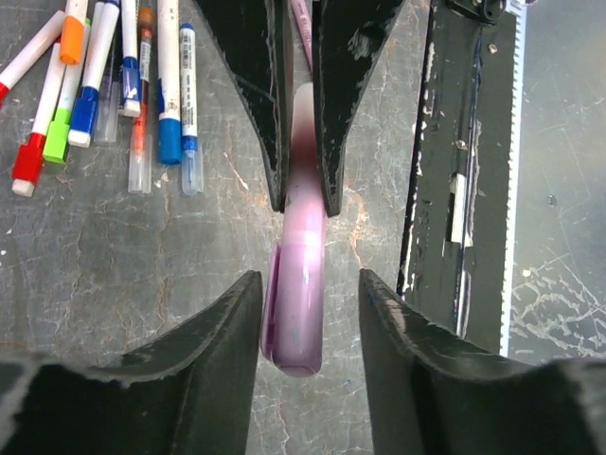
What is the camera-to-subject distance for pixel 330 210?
154mm

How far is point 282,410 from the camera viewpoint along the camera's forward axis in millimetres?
308

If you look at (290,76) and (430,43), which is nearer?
(290,76)

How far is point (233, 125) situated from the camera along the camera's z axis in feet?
1.08

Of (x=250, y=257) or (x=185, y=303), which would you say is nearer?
(x=185, y=303)

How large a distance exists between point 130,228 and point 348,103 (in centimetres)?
22.3

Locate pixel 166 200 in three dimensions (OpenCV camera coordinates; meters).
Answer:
(-0.100, -0.020, 0.301)

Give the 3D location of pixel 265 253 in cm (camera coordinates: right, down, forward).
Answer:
(-2.9, 2.0, 32.2)

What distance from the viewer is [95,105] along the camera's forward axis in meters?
0.27

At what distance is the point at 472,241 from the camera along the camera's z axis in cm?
39.5

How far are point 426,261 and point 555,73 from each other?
30.7cm

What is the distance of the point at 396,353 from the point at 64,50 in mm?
297

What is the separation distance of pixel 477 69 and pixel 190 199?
1.098 feet

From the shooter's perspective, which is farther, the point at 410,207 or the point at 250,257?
the point at 410,207

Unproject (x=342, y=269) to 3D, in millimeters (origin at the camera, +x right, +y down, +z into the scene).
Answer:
(33, 35, 343)

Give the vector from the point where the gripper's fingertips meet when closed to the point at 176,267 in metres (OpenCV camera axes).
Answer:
(-0.093, 0.010, 0.147)

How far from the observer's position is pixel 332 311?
334 mm

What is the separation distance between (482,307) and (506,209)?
0.354ft

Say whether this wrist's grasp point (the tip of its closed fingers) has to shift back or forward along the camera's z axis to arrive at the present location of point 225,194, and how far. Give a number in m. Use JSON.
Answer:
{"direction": "forward", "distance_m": 0.168}

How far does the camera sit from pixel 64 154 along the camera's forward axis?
0.27 meters

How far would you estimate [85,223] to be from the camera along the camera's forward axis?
280mm

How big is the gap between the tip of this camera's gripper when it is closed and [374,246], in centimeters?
21.7

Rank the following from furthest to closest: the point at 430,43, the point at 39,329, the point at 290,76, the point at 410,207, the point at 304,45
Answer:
the point at 430,43
the point at 410,207
the point at 304,45
the point at 39,329
the point at 290,76

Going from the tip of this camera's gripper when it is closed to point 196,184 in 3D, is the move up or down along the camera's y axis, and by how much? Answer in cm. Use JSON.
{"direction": "up", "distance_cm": 5.1}

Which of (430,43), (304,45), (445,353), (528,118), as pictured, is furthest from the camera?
(528,118)

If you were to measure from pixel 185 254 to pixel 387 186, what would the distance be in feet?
0.61

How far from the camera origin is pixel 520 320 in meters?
0.40
